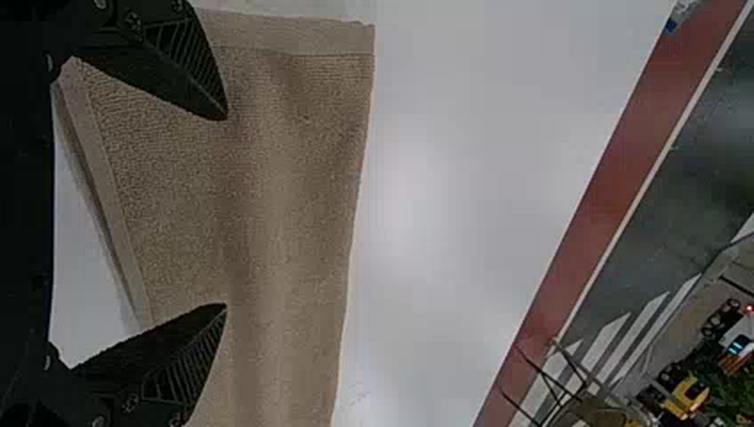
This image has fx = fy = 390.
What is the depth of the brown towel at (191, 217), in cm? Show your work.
Physical size ≈ 15.9 cm
Endpoints: (97, 210), (350, 229)
Apparent size = √((350 − 97)² + (229 − 210)²) = 254 px
Distance from the camera = focal length × physical size ÷ apparent size = 390 × 15.9 ÷ 254 = 24.4 cm
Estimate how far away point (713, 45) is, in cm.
220.9
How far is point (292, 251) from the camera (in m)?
0.284
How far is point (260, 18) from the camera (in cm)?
20.0
